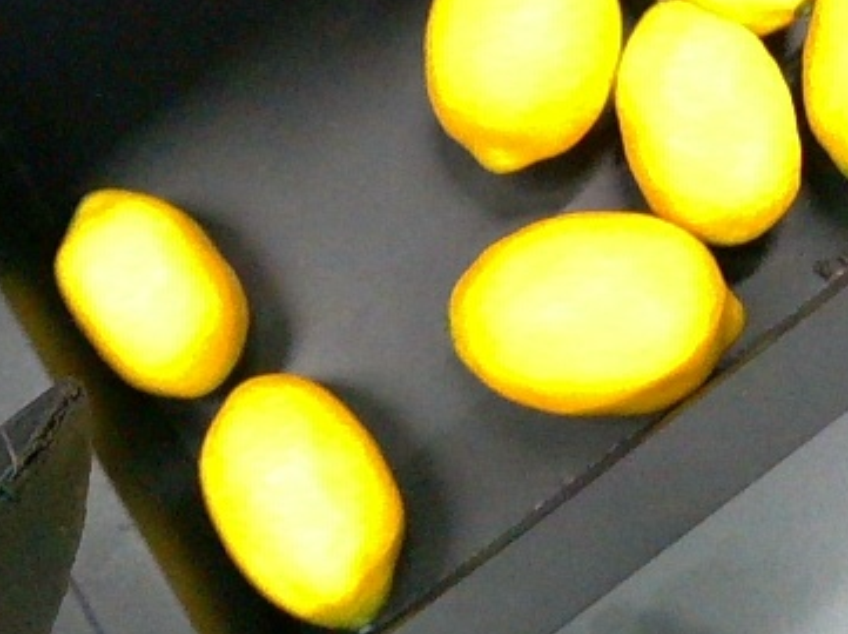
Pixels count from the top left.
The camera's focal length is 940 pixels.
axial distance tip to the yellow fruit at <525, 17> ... 211mm
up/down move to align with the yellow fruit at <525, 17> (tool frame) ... 26mm down
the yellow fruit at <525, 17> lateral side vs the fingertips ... right
